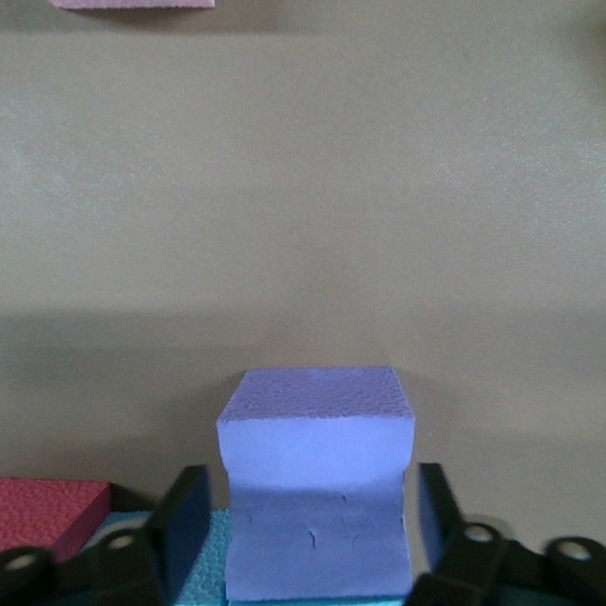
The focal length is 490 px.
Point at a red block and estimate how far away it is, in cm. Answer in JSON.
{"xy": [14, 518], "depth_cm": 17.9}
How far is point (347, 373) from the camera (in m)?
0.195
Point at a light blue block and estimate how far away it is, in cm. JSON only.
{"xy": [210, 568], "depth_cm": 17.9}
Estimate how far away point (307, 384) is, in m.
0.179
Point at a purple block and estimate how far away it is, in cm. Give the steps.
Location: (314, 467)
Opposite edges: (229, 485), (404, 481)
Apparent size = √((404 - 229)² + (485 - 481)²) = 175 px
Physical size ≈ 5.1 cm
Depth = focal length · physical size / apparent size = 490 · 5.1 / 175 = 14.3 cm
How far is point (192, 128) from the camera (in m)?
0.191
